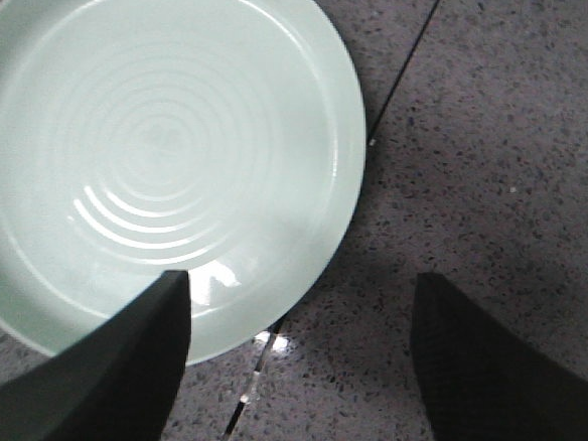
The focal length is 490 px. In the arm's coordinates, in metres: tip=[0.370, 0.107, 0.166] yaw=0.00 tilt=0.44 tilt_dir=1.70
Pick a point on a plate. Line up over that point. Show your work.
Plate: at (175, 111)
Spot straight below the gripper: (311, 268)
Gap right in the picture: about -0.065 m
Gap up in the picture: about 0.069 m
Picture right, in the arm's axes = (cos(yaw), sin(yaw)) = (cos(0.00), sin(0.00)) = (1.000, 0.000)
Picture up, in the arm's axes = (-sin(yaw), cos(yaw)) = (0.000, 1.000)
Move = gap right * picture right + gap up * picture up = -0.065 * (1.000, 0.000) + 0.069 * (0.000, 1.000) = (-0.065, 0.069) m
Goal = tip + move = (0.370, 0.107) + (-0.065, 0.069) = (0.305, 0.176) m
Length of the move = sqrt((-0.065)^2 + 0.069^2) = 0.095 m
Lined up before moving (within 0.02 m)? 0.095 >= 0.02, so no
